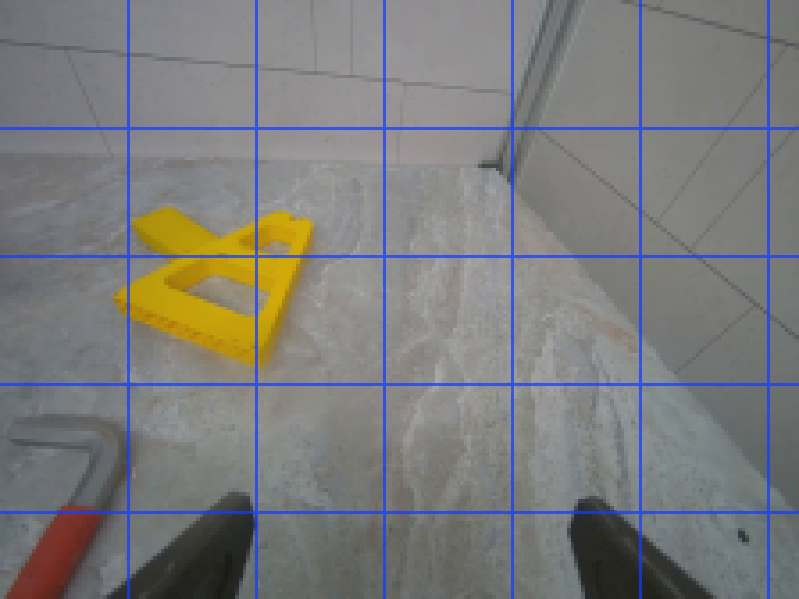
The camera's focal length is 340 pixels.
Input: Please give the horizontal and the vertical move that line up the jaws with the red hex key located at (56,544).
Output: left: 13.5 centimetres, down: 4.2 centimetres
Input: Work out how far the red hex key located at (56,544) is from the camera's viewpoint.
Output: 12.6 centimetres
